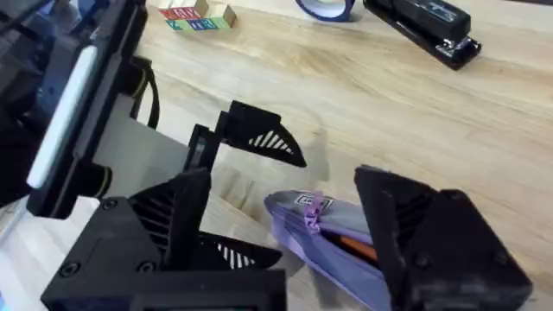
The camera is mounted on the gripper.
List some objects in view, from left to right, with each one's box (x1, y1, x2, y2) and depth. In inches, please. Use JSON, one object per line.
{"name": "wooden letter block", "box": [174, 20, 194, 31], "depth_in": 24.9}
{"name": "wooden letter block", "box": [188, 20, 207, 31], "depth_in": 24.3}
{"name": "wooden letter block", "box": [200, 19, 218, 29], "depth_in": 23.8}
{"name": "wooden letter block", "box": [206, 4, 237, 29], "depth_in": 22.5}
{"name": "purple pencil case", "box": [264, 191, 391, 311], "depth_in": 11.8}
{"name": "black stapler", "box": [364, 0, 481, 70], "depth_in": 14.7}

